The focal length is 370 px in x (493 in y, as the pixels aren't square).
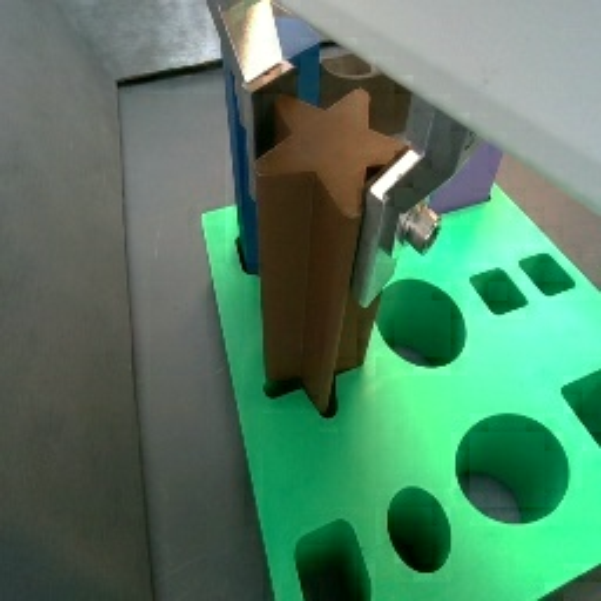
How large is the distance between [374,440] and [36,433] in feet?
0.546

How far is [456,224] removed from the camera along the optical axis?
0.267m

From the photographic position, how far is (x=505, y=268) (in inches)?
9.54

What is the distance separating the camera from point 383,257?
117mm

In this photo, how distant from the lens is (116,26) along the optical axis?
1.656 feet

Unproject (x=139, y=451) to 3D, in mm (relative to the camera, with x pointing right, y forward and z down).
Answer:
(-96, 229, 70)

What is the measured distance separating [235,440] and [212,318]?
0.083 meters

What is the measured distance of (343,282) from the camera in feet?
0.416

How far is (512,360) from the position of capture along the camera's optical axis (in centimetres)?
20.3

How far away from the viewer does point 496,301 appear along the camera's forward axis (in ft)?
0.822

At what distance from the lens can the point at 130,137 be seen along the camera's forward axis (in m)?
0.440

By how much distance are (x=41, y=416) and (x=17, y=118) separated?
0.213 meters

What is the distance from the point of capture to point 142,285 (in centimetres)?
30.7

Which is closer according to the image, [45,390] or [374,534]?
[374,534]

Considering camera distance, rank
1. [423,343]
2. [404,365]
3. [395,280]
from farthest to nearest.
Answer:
[423,343] > [395,280] > [404,365]

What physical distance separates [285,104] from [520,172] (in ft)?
1.204

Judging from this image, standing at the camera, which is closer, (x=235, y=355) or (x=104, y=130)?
(x=235, y=355)

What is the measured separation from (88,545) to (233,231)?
0.163 meters

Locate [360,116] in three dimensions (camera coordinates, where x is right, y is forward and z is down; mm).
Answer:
(24, 133, -51)

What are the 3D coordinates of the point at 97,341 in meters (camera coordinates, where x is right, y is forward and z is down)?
(-0.130, 0.242, 0.019)

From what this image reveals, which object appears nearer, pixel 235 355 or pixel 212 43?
pixel 235 355

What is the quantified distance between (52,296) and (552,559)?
0.285 meters

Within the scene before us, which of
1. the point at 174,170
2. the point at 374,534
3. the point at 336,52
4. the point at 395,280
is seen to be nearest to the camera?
the point at 374,534
